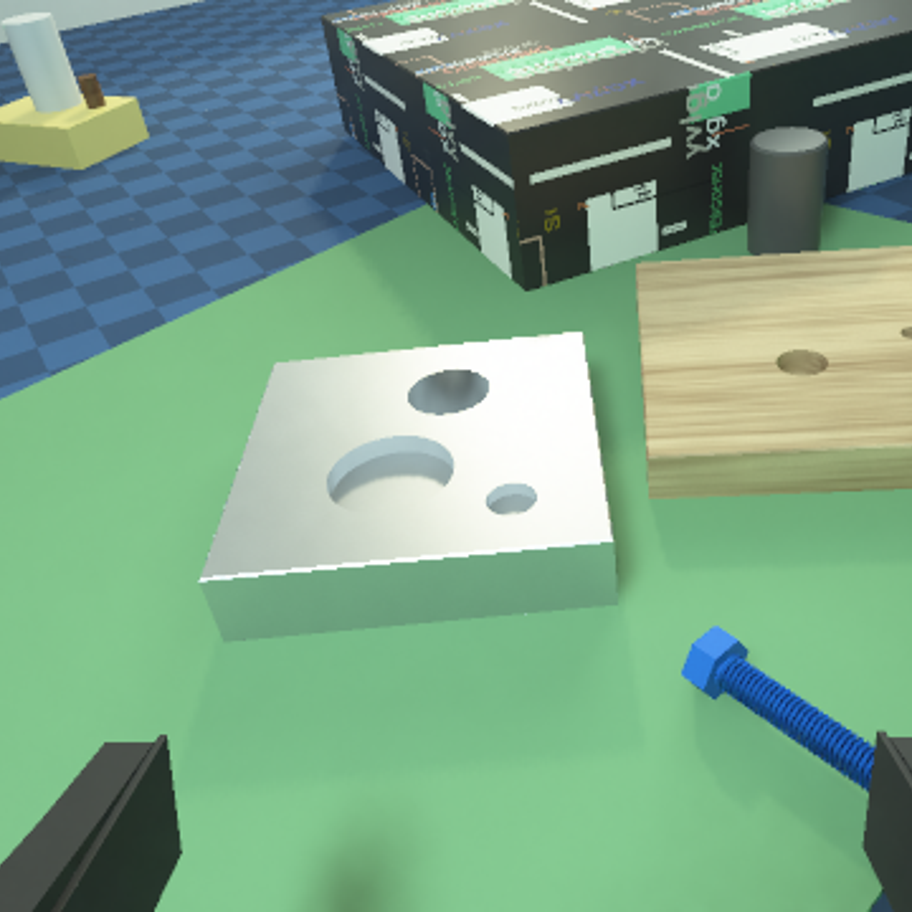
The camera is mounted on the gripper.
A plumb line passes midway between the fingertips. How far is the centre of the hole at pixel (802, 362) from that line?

around 179 mm

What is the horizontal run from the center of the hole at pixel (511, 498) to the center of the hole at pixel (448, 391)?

around 53 mm

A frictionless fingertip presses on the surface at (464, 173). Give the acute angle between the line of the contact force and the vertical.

around 90°

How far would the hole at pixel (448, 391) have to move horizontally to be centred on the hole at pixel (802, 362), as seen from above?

around 100 mm

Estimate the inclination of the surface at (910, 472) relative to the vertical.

around 0°

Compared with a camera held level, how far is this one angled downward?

around 36°

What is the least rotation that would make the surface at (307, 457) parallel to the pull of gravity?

around 90°

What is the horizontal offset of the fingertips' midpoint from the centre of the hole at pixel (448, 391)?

around 155 mm

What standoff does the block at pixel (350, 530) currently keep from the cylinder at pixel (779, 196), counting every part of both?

around 102 mm

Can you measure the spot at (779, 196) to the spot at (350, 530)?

around 203 mm

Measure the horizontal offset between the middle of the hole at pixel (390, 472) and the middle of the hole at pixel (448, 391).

around 37 mm

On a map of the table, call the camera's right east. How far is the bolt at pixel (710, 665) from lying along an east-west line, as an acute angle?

around 52°

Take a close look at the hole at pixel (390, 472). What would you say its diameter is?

around 32 mm

